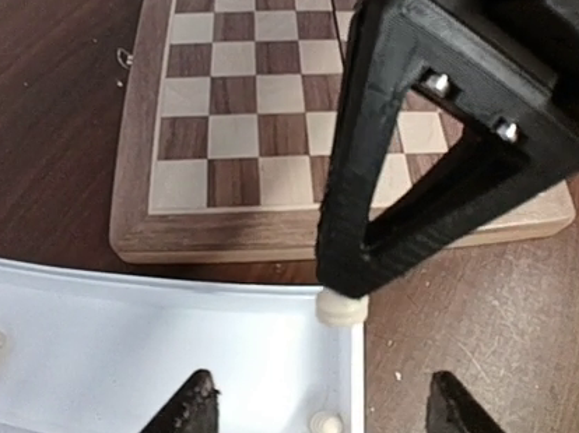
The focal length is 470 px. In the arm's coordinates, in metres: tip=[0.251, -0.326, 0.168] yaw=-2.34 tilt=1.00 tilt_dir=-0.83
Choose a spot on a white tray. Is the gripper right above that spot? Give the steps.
White tray: pixel (102, 347)
Spot straight below the gripper: (294, 409)
Offset right in the image: about -0.106 m
Offset up in the image: about 0.024 m
Image right, in the arm's axes = (cos(yaw), sin(yaw)) = (cos(-2.34), sin(-2.34)) = (-0.696, -0.718)
Image up, in the arm's axes = (-sin(yaw), cos(yaw)) = (0.718, -0.696)
Move = offset right * image right + offset up * image up = -0.106 * (-0.696, -0.718) + 0.024 * (0.718, -0.696) = (0.091, 0.059) m
Goal = tip + move = (0.251, -0.326) + (0.091, 0.059) = (0.342, -0.267) m
Length of the move = sqrt(0.091^2 + 0.059^2) = 0.108 m
Lined up (within 0.02 m)? 0.108 >= 0.02, so no
